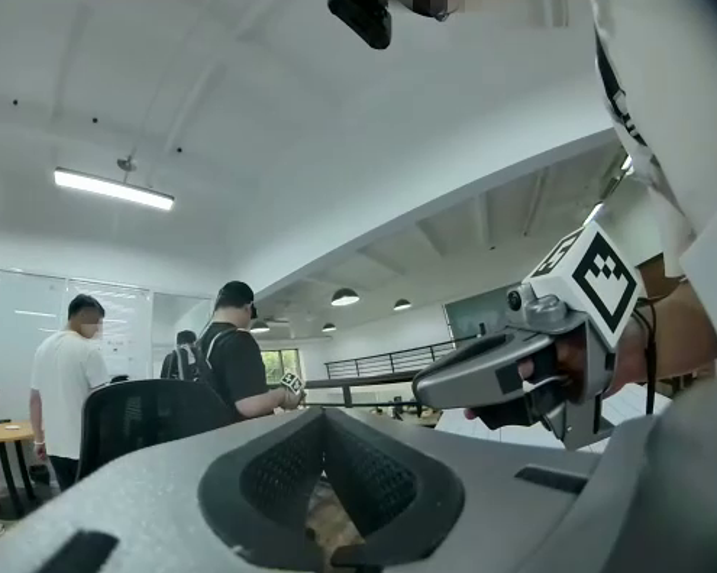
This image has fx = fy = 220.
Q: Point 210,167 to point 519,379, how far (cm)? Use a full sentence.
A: A string stretched from point 210,167 to point 519,379 would measure 360.7 centimeters.
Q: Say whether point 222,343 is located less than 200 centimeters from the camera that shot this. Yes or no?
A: yes
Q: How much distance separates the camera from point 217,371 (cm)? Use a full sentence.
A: Point 217,371 appears at a camera distance of 67.7 centimeters.
